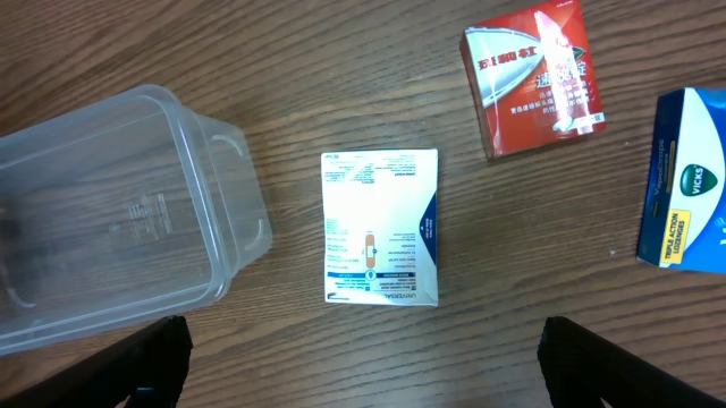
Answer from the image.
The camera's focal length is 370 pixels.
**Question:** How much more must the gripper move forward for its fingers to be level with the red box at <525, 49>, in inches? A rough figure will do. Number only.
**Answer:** 7

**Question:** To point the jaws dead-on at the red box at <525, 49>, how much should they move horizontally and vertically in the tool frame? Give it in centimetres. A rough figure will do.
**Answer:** 10 to the right, 6 up

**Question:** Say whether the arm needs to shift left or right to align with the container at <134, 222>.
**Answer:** left

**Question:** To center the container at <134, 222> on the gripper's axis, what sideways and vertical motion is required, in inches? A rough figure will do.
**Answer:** 8 to the left, 3 down

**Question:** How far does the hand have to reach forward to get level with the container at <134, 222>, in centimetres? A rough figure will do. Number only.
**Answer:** 22

